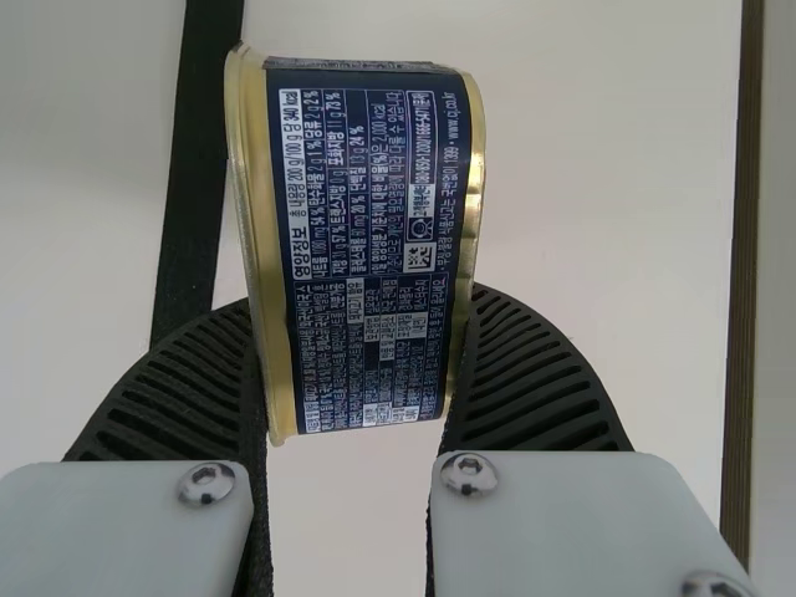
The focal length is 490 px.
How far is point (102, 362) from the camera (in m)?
0.213
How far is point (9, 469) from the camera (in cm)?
20.3
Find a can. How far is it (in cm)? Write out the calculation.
Pixel: (371, 236)
Edge pixels: (244, 247), (480, 214)
Size in pixels = √((480 - 244)² + (247 - 214)²) = 238 px
Physical size ≈ 4.4 cm
Depth = focal length · physical size / size in pixels = 490 · 4.4 / 238 = 9.1 cm
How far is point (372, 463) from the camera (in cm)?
24.0
